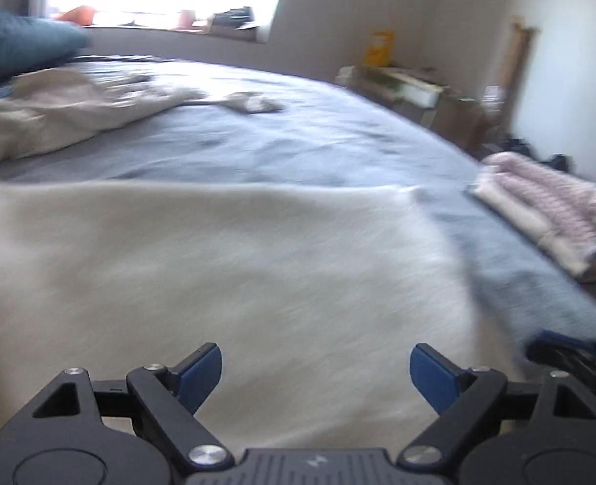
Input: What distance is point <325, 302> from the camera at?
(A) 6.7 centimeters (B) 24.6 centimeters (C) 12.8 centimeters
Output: B
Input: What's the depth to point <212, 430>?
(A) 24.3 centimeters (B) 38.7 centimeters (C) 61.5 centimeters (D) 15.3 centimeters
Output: D
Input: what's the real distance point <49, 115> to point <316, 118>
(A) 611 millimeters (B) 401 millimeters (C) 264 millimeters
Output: A
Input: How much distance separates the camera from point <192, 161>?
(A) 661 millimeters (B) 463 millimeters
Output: B
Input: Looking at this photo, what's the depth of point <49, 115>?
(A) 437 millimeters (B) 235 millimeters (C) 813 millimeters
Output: A
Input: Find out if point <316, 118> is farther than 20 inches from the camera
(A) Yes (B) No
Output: A
